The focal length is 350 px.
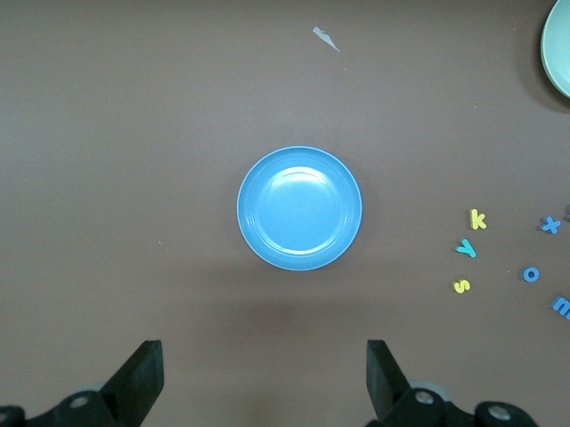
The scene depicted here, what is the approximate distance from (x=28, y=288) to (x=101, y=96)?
0.355 meters

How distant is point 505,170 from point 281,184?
36.3cm

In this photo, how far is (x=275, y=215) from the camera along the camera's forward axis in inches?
22.25

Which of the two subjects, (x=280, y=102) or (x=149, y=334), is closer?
(x=280, y=102)

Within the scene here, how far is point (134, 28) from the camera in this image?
54.9 cm

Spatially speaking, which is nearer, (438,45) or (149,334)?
(438,45)

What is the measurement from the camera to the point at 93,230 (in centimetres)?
58.1

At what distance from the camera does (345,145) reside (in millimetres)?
557

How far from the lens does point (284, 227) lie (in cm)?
56.7

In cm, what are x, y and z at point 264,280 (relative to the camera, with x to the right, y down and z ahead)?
(-3.8, 10.6, 58.1)

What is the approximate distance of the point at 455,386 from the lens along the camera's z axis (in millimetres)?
588

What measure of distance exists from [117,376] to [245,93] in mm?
505

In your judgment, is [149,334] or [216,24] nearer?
[216,24]

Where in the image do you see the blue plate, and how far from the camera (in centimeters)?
(300, 209), 56.4 centimeters

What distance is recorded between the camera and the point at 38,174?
57.5cm

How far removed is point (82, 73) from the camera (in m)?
0.557

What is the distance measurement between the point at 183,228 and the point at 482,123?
20.31 inches

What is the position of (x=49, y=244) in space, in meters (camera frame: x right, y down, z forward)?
(-0.408, 0.046, 0.585)
